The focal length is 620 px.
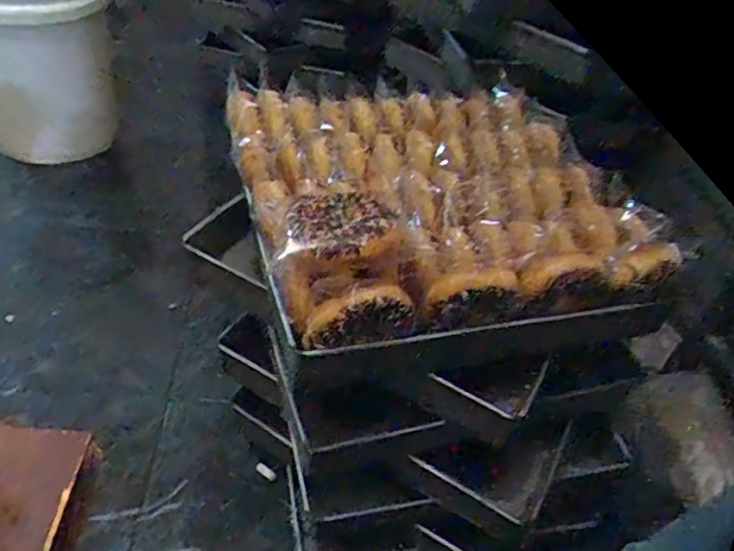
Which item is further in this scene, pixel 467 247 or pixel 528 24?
pixel 528 24

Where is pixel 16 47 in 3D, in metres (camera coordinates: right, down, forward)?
(-0.699, -0.454, 1.234)

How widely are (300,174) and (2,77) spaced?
3.198 feet

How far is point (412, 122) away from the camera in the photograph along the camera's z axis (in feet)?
2.419

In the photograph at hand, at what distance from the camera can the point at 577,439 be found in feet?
2.398

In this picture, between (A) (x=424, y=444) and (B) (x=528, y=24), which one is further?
(B) (x=528, y=24)

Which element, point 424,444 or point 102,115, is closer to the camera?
point 424,444

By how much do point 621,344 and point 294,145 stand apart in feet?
1.351

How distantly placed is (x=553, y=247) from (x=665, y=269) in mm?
109

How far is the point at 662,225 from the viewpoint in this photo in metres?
0.613

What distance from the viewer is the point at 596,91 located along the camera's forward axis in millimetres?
942

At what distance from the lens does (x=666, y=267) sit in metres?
0.588

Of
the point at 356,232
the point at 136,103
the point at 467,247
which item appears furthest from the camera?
the point at 136,103

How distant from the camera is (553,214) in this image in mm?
644

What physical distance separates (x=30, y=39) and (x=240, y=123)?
806mm

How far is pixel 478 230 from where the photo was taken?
0.602 meters

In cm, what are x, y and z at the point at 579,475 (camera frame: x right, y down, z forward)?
(26.2, 24.6, 76.3)

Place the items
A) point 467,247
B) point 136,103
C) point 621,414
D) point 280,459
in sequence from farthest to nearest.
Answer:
point 136,103 > point 280,459 > point 621,414 > point 467,247

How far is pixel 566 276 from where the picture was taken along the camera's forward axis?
555 mm

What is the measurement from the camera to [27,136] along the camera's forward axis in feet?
4.430

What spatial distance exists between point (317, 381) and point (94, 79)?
954 millimetres

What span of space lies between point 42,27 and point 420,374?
1075mm

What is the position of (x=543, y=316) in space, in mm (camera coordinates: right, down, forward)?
(164, 38, 574)
